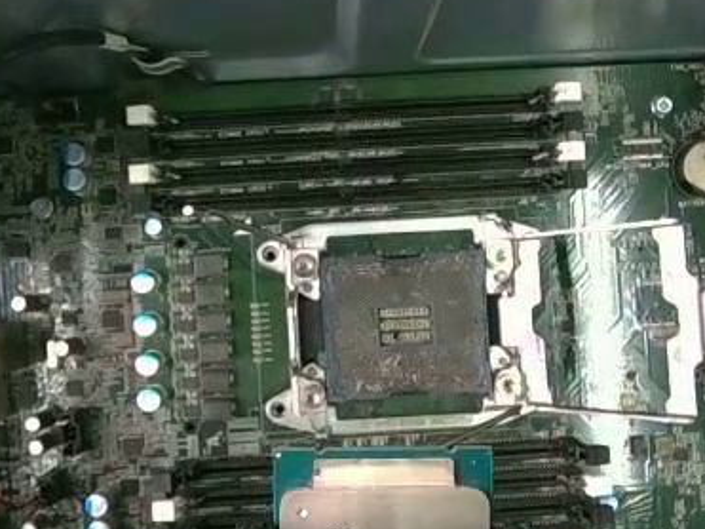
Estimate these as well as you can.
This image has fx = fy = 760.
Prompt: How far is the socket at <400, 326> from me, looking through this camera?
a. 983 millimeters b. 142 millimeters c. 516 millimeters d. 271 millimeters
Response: d. 271 millimeters

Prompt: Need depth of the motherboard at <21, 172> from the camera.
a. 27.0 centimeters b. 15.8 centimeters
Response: a. 27.0 centimeters

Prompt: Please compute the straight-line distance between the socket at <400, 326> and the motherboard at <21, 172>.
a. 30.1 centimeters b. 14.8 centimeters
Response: b. 14.8 centimeters

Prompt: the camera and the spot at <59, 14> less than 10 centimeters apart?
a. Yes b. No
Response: b. No

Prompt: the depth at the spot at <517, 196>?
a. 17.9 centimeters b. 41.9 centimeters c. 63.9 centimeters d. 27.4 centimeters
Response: d. 27.4 centimeters

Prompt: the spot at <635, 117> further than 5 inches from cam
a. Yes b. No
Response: a. Yes

